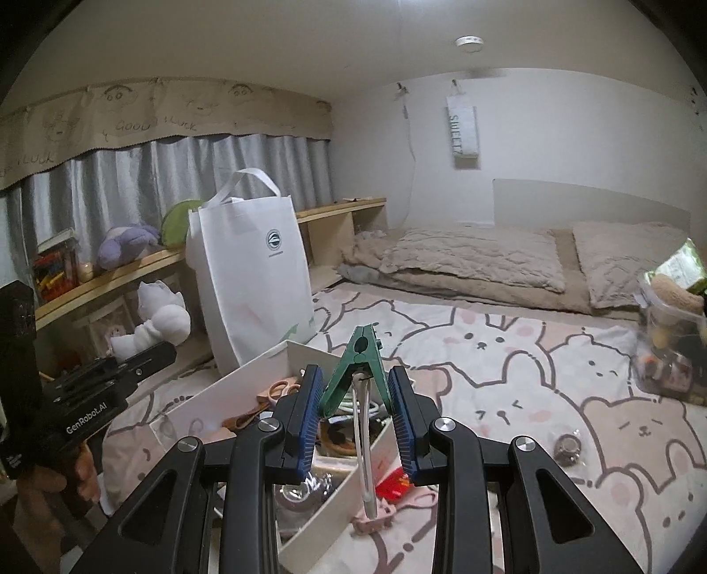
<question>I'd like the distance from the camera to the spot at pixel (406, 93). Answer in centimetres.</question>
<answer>104.6</answer>
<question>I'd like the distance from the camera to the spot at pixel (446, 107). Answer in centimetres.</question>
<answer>98.8</answer>
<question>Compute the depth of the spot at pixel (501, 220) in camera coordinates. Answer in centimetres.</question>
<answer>109.3</answer>
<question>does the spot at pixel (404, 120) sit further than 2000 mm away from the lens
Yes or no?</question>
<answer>no</answer>
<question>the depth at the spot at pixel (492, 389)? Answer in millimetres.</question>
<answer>475</answer>
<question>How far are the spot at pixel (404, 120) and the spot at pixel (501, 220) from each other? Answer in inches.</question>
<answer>26.9</answer>
